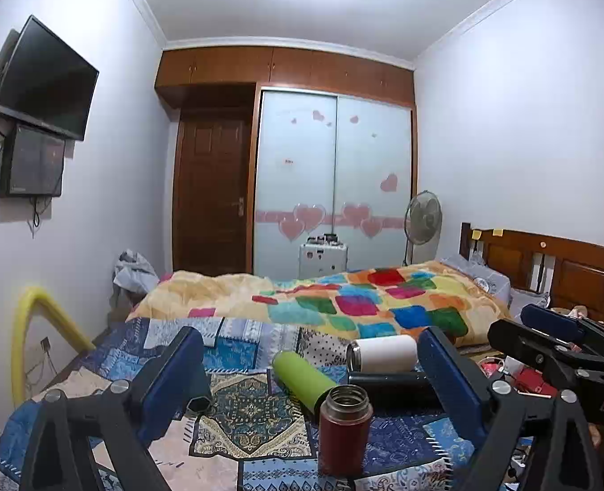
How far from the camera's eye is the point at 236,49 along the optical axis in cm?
208.8

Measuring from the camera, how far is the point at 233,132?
9.176ft

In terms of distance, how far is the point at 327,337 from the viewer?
785 millimetres

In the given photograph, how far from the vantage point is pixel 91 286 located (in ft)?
4.406

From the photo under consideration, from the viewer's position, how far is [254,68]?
2.143 metres

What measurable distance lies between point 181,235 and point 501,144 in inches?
121.17

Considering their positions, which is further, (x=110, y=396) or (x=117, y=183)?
(x=117, y=183)

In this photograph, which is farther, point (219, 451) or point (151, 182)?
point (151, 182)

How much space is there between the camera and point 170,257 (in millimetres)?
2857

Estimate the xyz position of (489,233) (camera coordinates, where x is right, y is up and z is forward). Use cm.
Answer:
(120.5, 8.6, 147.0)

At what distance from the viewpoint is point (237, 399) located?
0.429 metres

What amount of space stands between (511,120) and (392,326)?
4.765 ft

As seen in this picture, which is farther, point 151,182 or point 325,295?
point 151,182

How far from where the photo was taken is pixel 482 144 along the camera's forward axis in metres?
1.505

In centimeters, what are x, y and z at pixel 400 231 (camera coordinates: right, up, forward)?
(94.1, 13.6, 250.7)

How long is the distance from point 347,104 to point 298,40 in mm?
827

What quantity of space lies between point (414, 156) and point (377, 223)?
788 mm
